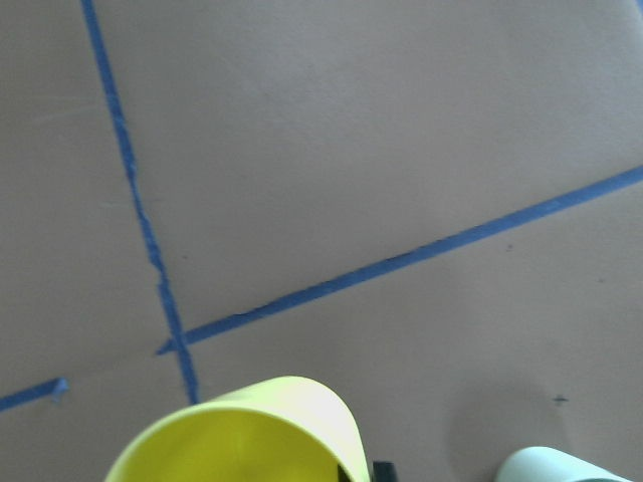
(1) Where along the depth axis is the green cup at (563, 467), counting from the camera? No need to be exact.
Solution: 25 centimeters.
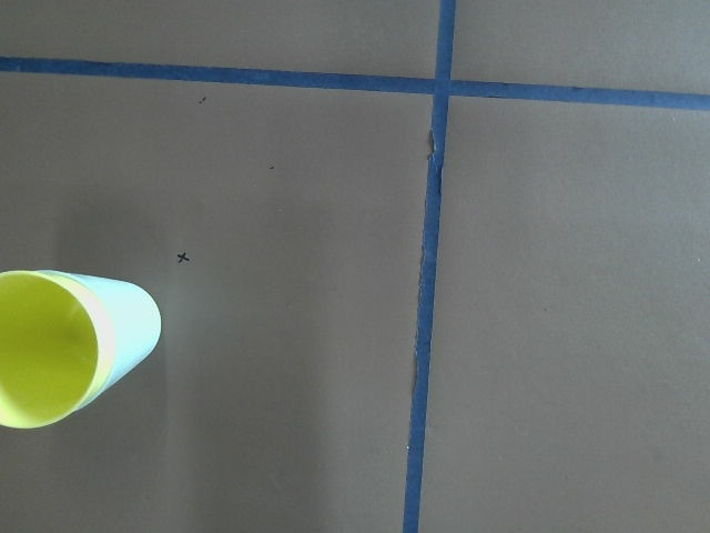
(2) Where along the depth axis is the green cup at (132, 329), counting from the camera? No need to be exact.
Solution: 29 centimeters.
